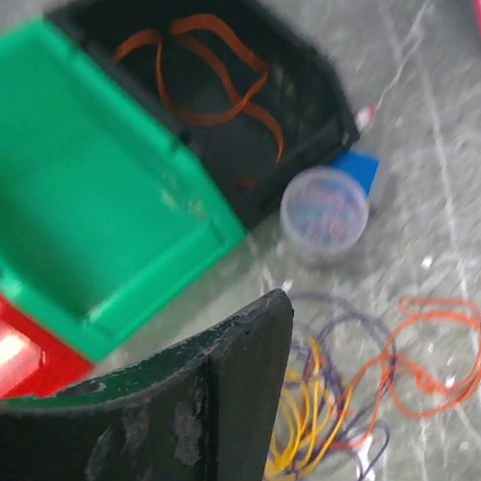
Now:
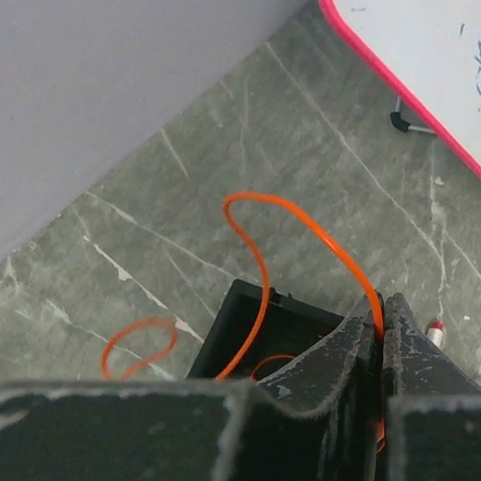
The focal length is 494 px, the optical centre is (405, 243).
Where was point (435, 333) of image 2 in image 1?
[363, 117]
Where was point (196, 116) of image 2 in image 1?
out of view
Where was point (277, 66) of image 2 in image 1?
out of view
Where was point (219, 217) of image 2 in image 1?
out of view
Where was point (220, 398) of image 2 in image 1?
on the gripper
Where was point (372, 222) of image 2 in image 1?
[351, 9]
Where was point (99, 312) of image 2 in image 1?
out of view
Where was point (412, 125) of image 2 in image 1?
out of view
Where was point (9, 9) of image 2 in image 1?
out of view
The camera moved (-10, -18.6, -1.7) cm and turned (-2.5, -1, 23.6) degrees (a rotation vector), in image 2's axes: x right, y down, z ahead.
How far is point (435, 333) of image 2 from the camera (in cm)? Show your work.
In image 1: (363, 117)
Lens distortion: small
Corrected for the turn = (363, 117) rotated by (2.5, 1, -23.6) degrees = (319, 121)
Disparity in y = 121 - 333 = -212 px
Pixels from centre = 121 - 243 = -122 px
Depth = (focal length × move down - pixels from centre × move ahead) / disparity = (494 × (-18.6) - (-122) × (-1.7)) / (-212) = (-9188.4 - 207.4) / (-212) = -9395.8 / (-212) = 44.3 cm
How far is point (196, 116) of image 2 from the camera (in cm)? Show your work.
In image 1: out of view, so can't triangulate
Depth by eye ≈ 50.3 cm
